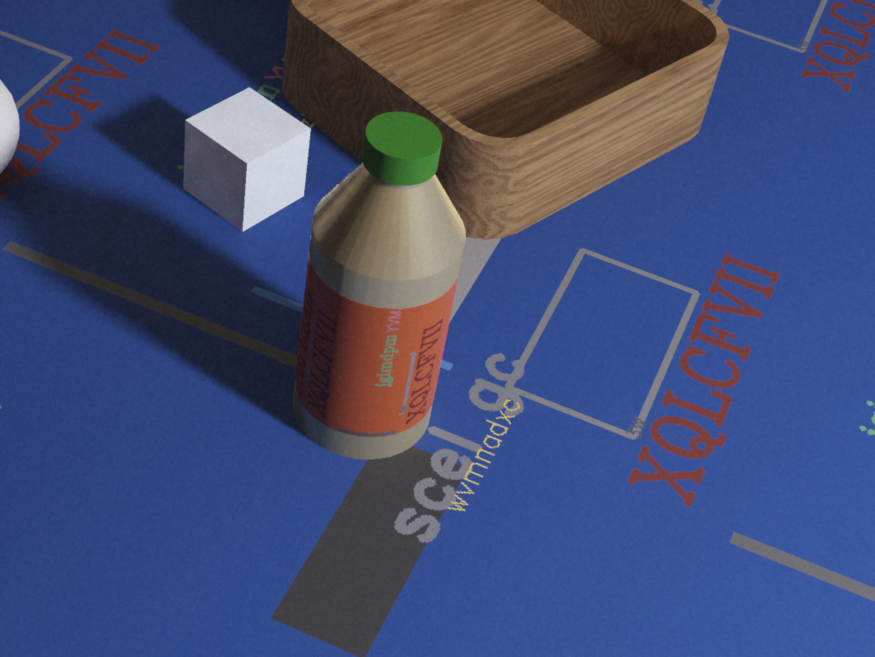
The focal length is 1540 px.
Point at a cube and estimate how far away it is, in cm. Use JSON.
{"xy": [245, 158], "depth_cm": 75.1}
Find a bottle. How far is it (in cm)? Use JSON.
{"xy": [378, 295], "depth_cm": 61.4}
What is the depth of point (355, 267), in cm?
60.8
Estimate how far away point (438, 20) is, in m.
0.936
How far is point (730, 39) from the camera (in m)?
0.973
